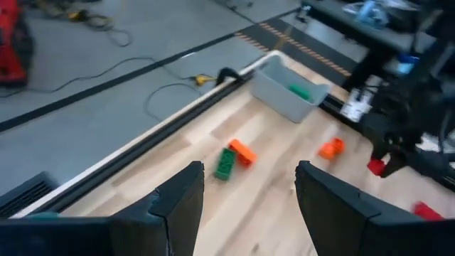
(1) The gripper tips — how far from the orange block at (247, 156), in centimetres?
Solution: 37.6 cm.
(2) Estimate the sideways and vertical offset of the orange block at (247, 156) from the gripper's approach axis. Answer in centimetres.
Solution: Right: 2.5 cm, down: 16.2 cm.
